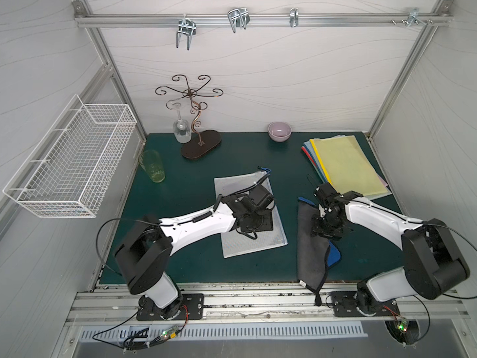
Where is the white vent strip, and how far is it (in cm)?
(336, 329), 71.7 cm
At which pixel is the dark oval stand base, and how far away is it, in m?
(202, 144), 1.185 m
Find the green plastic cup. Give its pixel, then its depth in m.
(151, 161), 1.009 m
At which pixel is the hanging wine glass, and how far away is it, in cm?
(181, 133), 99.5 cm
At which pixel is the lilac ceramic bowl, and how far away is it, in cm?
(278, 132), 121.4 cm
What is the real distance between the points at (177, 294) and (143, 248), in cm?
24.2
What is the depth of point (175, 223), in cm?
48.2
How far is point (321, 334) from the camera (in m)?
0.709
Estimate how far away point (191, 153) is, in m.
1.135
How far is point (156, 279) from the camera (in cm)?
45.9
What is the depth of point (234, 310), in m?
0.746
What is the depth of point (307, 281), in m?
0.796
